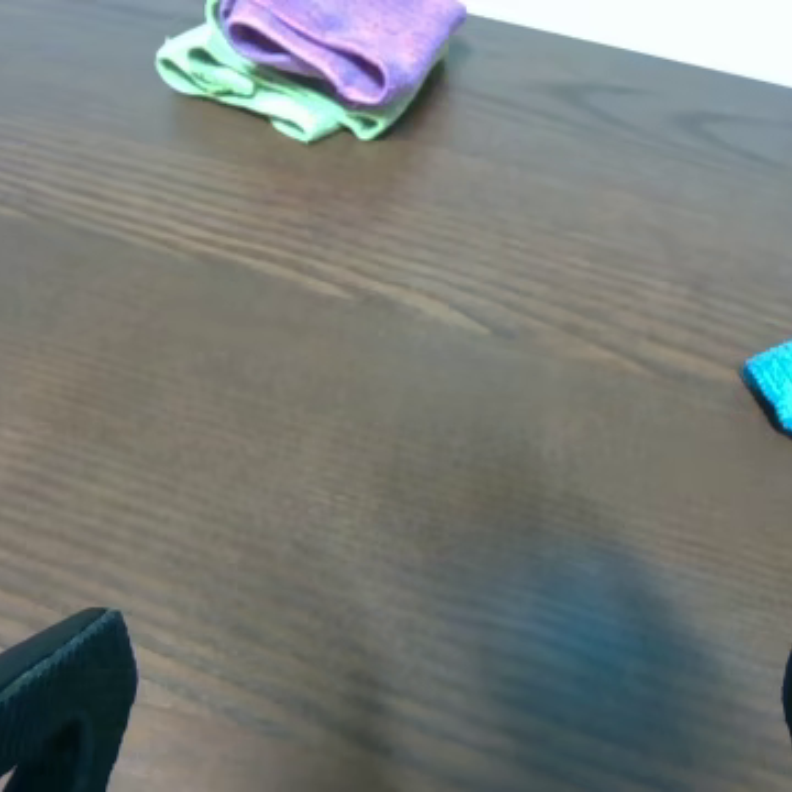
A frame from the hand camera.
[request] Relative to the purple cloth at (x=364, y=45), is the gripper on the right or the left in this photo? Answer in JSON.
[reply] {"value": "right"}
[request] Which way do you shift the gripper sideways to narrow the gap between it and the green cloth at (x=201, y=67)? Answer in JSON.
[reply] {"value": "left"}
